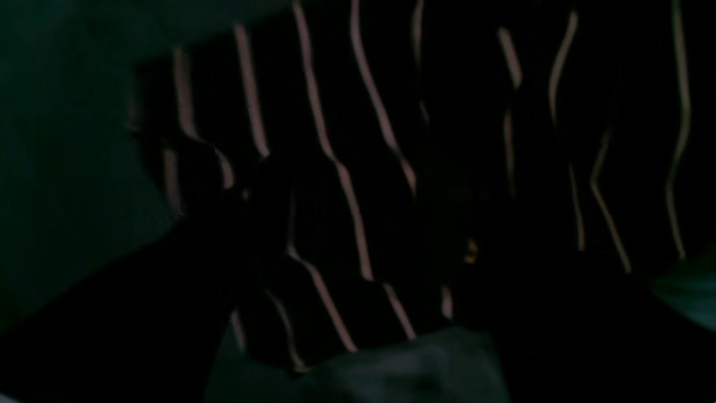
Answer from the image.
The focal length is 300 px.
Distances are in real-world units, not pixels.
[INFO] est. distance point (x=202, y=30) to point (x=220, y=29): 12 millimetres
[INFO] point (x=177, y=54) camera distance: 159 millimetres
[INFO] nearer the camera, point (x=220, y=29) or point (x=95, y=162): Point (x=220, y=29)
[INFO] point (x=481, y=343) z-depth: 180 millimetres
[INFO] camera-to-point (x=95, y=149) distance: 178 millimetres
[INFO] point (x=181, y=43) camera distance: 161 millimetres
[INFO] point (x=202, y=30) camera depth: 159 millimetres
